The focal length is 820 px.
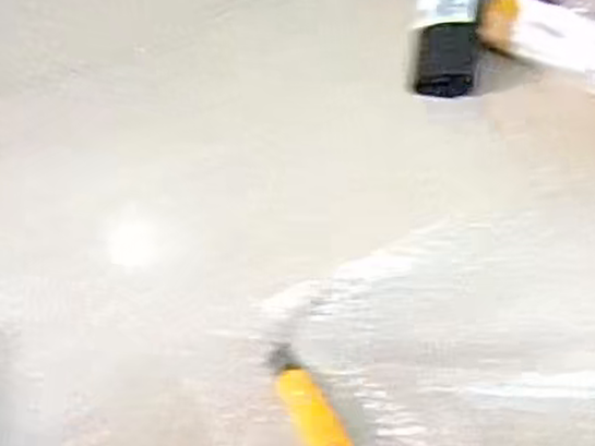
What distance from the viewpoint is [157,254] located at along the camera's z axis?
79.7 cm

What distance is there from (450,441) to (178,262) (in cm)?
30.9

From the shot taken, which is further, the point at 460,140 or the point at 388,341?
the point at 460,140

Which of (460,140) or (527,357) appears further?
(460,140)

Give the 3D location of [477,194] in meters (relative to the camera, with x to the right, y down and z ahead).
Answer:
(0.166, -0.026, 0.740)

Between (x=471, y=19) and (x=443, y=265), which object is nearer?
(x=443, y=265)

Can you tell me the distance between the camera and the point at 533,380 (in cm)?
66.3

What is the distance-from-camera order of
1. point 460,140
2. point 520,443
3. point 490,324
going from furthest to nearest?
point 460,140 → point 490,324 → point 520,443

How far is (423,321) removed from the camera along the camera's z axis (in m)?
0.69

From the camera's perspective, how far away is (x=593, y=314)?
0.68m

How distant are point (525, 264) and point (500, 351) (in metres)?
0.09

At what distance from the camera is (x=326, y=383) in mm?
657

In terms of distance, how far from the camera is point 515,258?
715mm

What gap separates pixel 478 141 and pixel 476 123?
0.02m

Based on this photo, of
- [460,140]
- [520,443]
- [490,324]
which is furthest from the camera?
[460,140]

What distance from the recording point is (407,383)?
0.66m

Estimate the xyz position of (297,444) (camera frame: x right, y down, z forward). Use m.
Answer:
(0.000, 0.173, 0.633)

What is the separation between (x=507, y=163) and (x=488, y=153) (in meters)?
0.02

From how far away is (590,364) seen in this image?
662mm

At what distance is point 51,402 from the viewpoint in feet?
2.22

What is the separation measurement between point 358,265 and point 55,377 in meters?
0.27

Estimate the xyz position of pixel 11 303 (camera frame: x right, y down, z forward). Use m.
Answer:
(-0.260, 0.075, 0.772)

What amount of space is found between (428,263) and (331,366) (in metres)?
0.13
